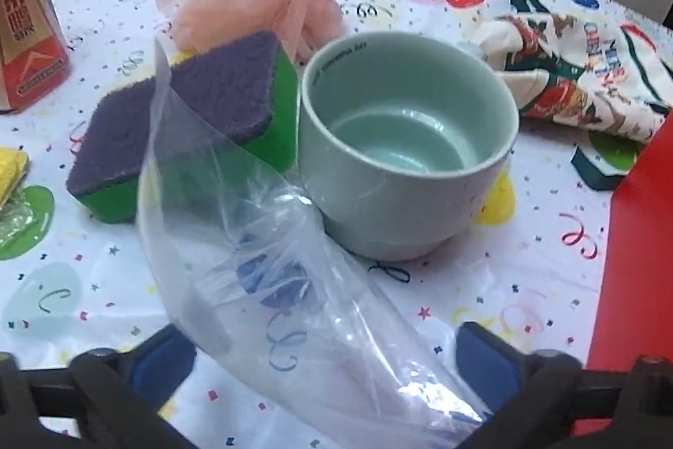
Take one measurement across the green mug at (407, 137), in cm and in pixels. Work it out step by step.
Actual size ≈ 9.7 cm
Endpoints: (404, 259), (411, 33)
Size in pixels = √((411 − 404)² + (259 − 33)²) = 226 px
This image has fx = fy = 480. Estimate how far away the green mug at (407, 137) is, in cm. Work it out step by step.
Distance = focal length × actual size / size in pixels = 480 × 9.7 / 226 = 20.6 cm
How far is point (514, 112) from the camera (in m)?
0.17
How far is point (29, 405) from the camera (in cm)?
7.0
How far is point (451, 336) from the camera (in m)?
0.19
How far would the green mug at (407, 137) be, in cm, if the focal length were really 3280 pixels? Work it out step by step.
Distance = focal length × actual size / size in pixels = 3280 × 9.7 / 226 = 140.8 cm
